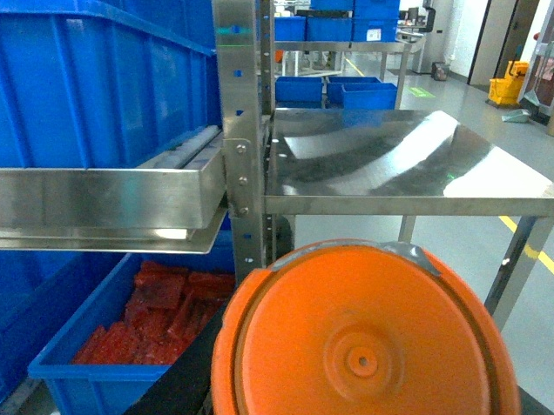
Which lies at the greater depth: pixel (x=205, y=226) or the orange cap near (x=364, y=333)?
Answer:
Pixel (x=205, y=226).
From the camera's viewpoint, is pixel (x=339, y=177) closer in than pixel (x=182, y=236)? Answer yes or no.
Answer:
No.
Order pixel (x=69, y=337) and pixel (x=94, y=169) by distance to the camera: which is closest?
Answer:
Pixel (x=94, y=169).
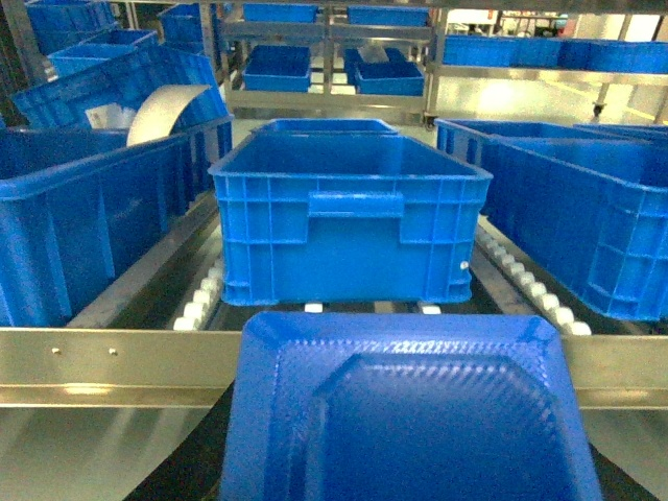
Which lies at the greater depth: pixel (x=544, y=329) or the crate near (x=349, y=218)?
Answer:
The crate near (x=349, y=218).
From the camera's viewpoint, is pixel (x=543, y=132) closer in than pixel (x=385, y=347)? Answer yes or no.
Answer:
No.
Order pixel (x=129, y=255) and pixel (x=303, y=396) by distance to the camera: which is closest?
Answer:
Pixel (x=303, y=396).
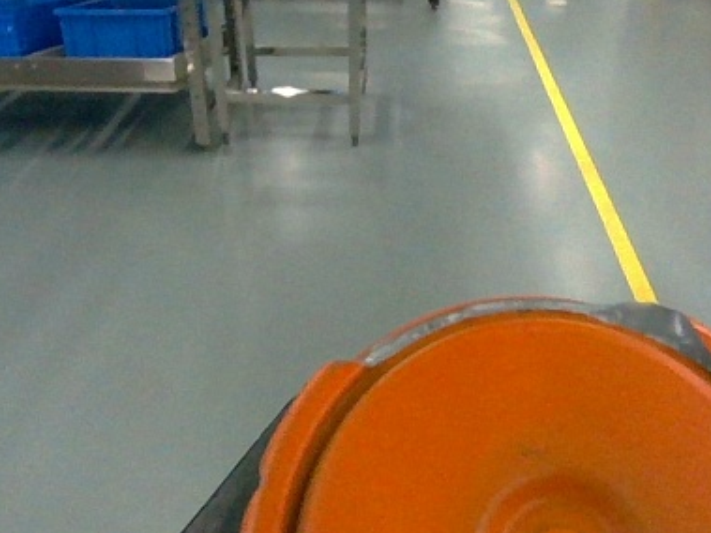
Which lies at the greater depth: the orange cap near (x=559, y=513) or pixel (x=81, y=29)?
Answer:
Pixel (x=81, y=29).
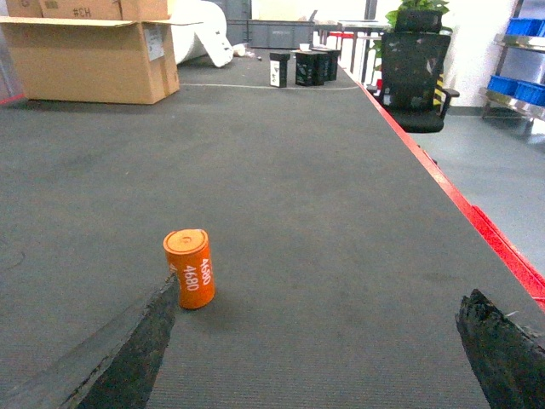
Which lies at the greater depth: the red strip near (x=502, y=250) or pixel (x=52, y=287)?
Answer:
The red strip near (x=502, y=250).
